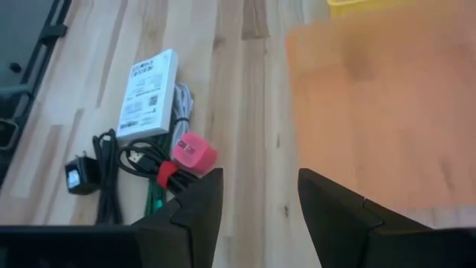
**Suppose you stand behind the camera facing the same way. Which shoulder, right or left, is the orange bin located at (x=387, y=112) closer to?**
right

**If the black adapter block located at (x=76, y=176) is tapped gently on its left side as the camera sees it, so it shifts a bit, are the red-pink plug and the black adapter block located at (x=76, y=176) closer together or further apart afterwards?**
closer together

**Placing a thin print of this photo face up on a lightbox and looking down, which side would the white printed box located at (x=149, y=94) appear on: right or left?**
left

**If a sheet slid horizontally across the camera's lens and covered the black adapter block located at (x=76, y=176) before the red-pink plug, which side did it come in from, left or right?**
left

